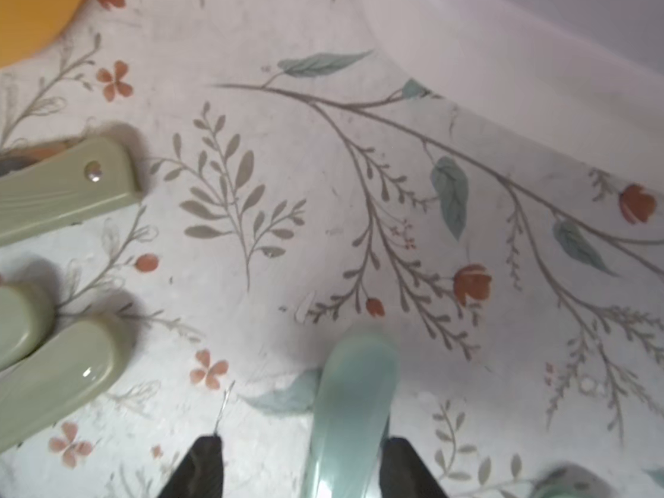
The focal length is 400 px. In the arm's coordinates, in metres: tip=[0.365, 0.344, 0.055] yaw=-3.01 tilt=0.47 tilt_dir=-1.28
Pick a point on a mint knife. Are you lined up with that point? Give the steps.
Mint knife: pixel (347, 428)
Spot straight below the gripper: (311, 406)
Gap right in the picture ≈ 0.011 m
Gap up in the picture ≈ -0.006 m
Picture right, in the arm's axes = (cos(yaw), sin(yaw)) = (cos(-3.01), sin(-3.01)) = (-0.991, -0.131)
Picture up, in the arm's axes = (-sin(yaw), cos(yaw)) = (0.131, -0.991)
Move = gap right * picture right + gap up * picture up = 0.011 * (-0.991, -0.131) + (-0.006) * (0.131, -0.991) = (-0.012, 0.005) m
New position = tip + move = (0.365, 0.344) + (-0.012, 0.005) = (0.353, 0.349) m
Distance to move = sqrt((-0.012)^2 + 0.005^2) = 0.013 m
Lined up (within 0.02 m)? 0.013 < 0.02, so yes
